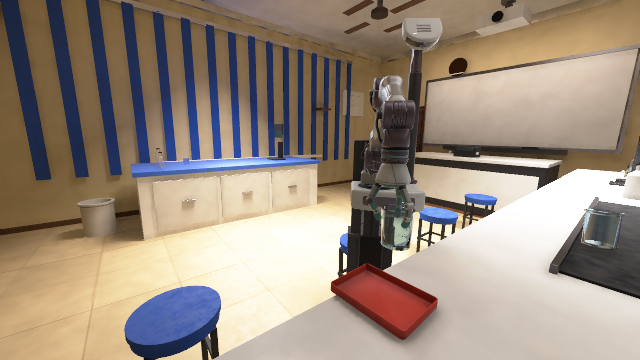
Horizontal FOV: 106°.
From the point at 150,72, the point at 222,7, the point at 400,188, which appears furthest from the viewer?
the point at 222,7

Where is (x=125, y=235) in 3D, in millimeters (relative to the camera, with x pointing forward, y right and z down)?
(3270, -2605, 743)

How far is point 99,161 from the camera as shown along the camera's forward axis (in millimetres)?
3730

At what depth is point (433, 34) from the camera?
35.58 inches

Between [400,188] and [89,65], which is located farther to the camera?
[89,65]

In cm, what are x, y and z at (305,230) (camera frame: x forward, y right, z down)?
(351.9, -20.9, 72.8)

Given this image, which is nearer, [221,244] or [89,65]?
[221,244]

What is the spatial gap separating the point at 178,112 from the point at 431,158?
15.434ft

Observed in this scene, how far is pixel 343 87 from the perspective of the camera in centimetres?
651.2

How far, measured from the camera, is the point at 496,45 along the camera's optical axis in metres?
5.07

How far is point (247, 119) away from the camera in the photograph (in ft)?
16.55

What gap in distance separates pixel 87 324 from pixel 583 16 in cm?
754.7

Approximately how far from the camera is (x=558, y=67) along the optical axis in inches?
171.81

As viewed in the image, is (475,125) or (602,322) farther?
(475,125)

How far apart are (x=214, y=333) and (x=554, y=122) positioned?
6.10 m

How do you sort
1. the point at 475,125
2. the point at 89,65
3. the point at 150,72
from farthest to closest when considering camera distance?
the point at 475,125 → the point at 150,72 → the point at 89,65

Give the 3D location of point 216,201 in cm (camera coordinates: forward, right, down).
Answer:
(360.4, -152.8, 31.7)

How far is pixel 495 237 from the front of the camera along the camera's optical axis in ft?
3.35

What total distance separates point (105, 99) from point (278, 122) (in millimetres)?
2925

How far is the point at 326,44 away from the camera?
5902mm

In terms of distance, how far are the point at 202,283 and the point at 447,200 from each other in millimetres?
4197

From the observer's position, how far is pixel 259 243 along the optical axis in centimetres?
308.0

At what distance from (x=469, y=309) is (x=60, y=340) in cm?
242.6
